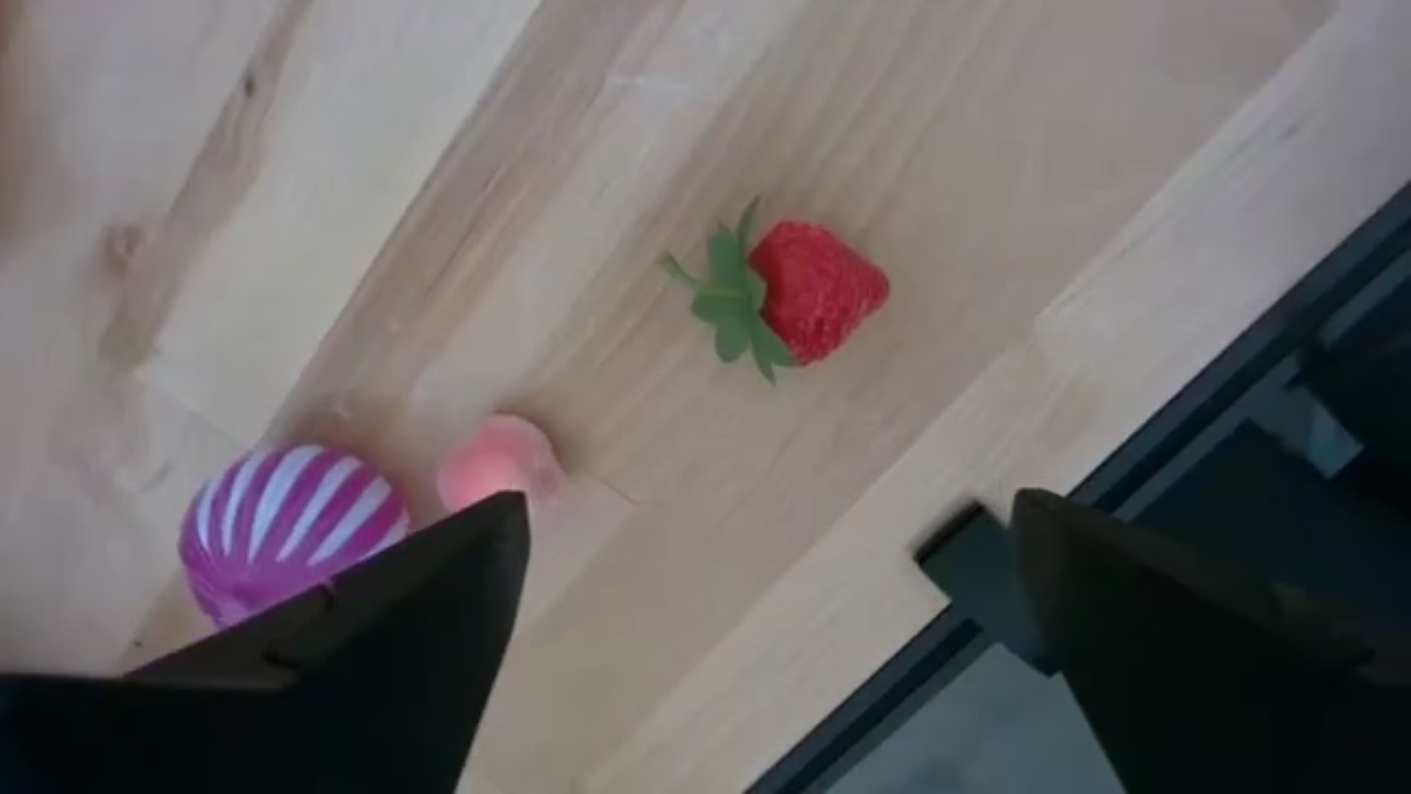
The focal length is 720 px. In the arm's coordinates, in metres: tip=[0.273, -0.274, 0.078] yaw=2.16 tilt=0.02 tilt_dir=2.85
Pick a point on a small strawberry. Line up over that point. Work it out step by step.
Small strawberry: pixel (790, 296)
Where the gripper would land: (746, 372)
Offset right in the image ≈ 0.008 m
Offset up in the image ≈ 0.025 m
Image right, in the arm's axes = (cos(yaw), sin(yaw)) = (cos(2.16), sin(2.16)) = (-0.556, 0.831)
Image up, in the arm's axes = (-sin(yaw), cos(yaw)) = (-0.831, -0.556)
Move = offset right × image right + offset up × image up = 0.008 × (-0.556, 0.831) + 0.025 × (-0.831, -0.556) = (-0.025, -0.007) m
New position = tip + move = (0.273, -0.274) + (-0.025, -0.007) = (0.248, -0.281) m
Length of the move = √((-0.025)² + (-0.007)²) = 0.026 m
Lined up before the move (within 0.02 m)? 0.026 ≥ 0.02, so no
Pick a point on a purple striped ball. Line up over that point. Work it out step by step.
Purple striped ball: pixel (300, 510)
Where the gripper would land: (746, 372)
Offset right in the image ≈ -0.106 m
Offset up in the image ≈ -0.024 m
Image right, in the arm's axes = (cos(yaw), sin(yaw)) = (cos(2.16), sin(2.16)) = (-0.556, 0.831)
Image up, in the arm's axes = (-sin(yaw), cos(yaw)) = (-0.831, -0.556)
Move = offset right × image right + offset up × image up = -0.106 × (-0.556, 0.831) + (-0.024) × (-0.831, -0.556) = (0.079, -0.075) m
New position = tip + move = (0.273, -0.274) + (0.079, -0.075) = (0.352, -0.349) m
Length of the move = √(0.079² + (-0.075)²) = 0.109 m
Lined up before the move (within 0.02 m)? 0.109 ≥ 0.02, so no
